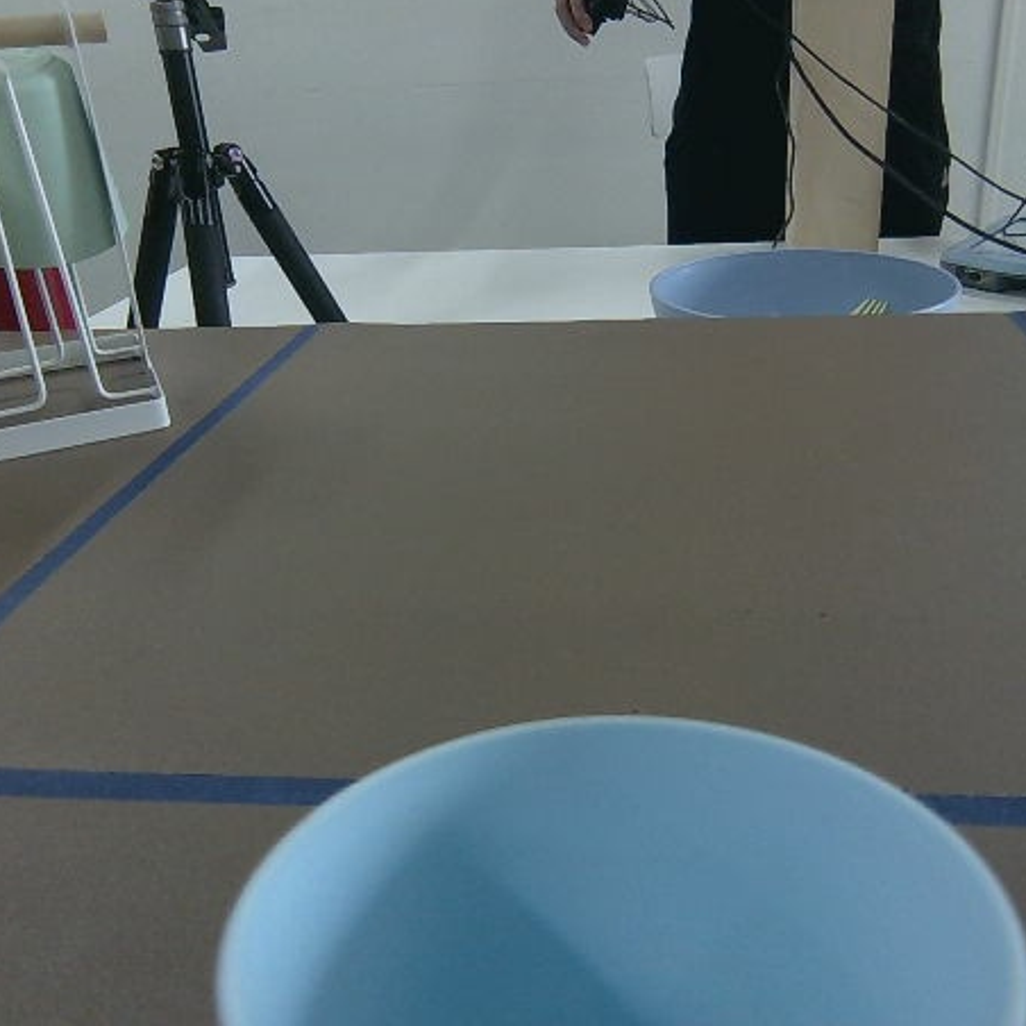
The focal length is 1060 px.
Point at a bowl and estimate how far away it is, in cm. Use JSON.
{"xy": [757, 282], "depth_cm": 76.7}
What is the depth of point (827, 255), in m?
0.77
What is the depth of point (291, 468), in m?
0.43
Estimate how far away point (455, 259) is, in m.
1.24
